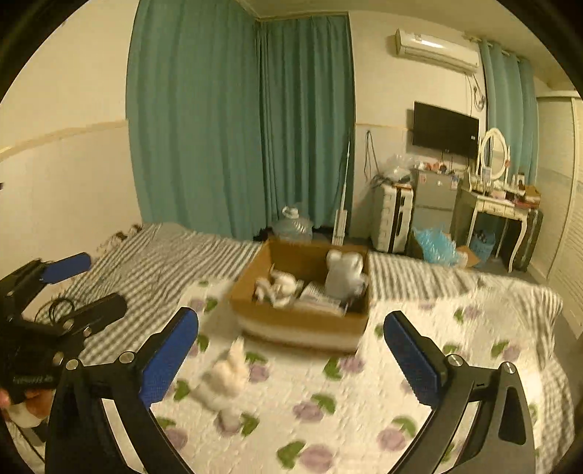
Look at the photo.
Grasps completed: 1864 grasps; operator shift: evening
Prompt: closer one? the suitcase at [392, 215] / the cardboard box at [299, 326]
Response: The cardboard box.

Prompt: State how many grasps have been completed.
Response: 1864 grasps

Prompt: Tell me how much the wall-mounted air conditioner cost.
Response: Can't tell from the photo.

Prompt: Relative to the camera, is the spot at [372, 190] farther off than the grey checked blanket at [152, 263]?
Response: Yes.

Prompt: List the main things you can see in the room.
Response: There is a bed with a floral quilt, a cardboard box, soft toys, green curtains, a suitcase, a dark screen, an air conditioner and a white dressing table with a mirror.

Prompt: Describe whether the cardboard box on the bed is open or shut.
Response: The box is open at the top, with things visible inside.

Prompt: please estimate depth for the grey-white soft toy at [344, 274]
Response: 14.4 in.

